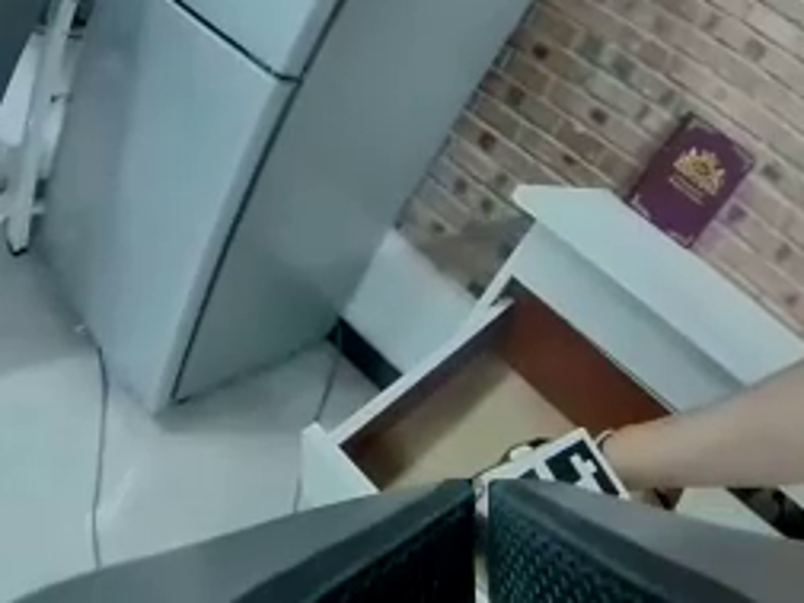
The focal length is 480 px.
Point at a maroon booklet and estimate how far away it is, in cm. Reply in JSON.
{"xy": [697, 173], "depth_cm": 85.4}
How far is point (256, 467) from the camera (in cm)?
82.6
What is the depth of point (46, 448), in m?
0.609
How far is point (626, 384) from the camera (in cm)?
51.0
